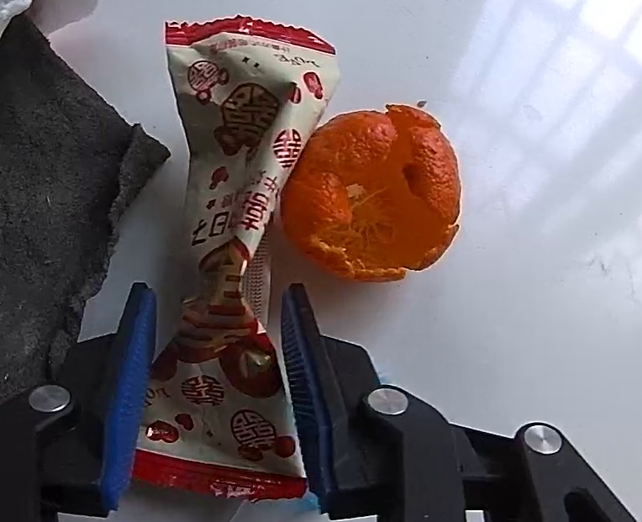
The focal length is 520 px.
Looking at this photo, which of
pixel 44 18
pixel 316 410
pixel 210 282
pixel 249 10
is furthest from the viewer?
pixel 249 10

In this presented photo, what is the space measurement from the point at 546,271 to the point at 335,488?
0.113 metres

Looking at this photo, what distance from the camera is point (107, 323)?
13.6 cm

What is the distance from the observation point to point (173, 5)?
0.569ft

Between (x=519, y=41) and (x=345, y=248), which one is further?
(x=519, y=41)

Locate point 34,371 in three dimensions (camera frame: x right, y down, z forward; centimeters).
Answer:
(-6.5, 2.8, 10.5)

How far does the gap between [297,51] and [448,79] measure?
75 mm

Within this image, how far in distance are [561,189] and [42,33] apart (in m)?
0.187

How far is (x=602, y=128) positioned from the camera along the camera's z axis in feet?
0.579

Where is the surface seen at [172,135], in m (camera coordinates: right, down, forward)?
(-0.047, -0.040, 0.156)

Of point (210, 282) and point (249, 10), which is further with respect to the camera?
point (249, 10)

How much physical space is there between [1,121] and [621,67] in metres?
0.240

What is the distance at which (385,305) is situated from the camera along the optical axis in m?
0.147

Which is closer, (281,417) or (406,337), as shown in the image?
(281,417)

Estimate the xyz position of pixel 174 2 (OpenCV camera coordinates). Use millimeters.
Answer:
(-54, -98, 174)

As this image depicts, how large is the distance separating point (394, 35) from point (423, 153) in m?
0.079

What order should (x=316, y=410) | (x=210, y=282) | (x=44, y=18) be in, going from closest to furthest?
(x=316, y=410) → (x=210, y=282) → (x=44, y=18)

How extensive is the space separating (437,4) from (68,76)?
14.4 centimetres

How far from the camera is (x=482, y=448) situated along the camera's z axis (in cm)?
8.2

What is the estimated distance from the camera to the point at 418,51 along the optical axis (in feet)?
0.581

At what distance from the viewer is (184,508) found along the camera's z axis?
0.124 metres

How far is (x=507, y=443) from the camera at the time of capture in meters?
0.081

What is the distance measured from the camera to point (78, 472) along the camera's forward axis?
6.5cm
